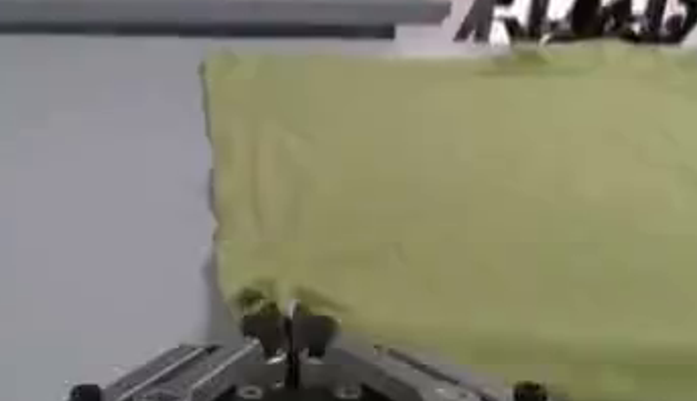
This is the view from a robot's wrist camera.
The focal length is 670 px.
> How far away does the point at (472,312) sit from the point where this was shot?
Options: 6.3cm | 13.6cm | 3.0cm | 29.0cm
29.0cm
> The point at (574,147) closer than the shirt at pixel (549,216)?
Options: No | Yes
No
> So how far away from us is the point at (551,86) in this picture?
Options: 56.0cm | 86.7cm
56.0cm
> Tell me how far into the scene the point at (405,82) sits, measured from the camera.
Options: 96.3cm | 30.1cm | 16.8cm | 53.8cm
53.8cm
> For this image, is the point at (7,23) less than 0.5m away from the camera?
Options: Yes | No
No
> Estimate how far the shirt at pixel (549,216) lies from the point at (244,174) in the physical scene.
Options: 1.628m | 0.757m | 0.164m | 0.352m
0.164m
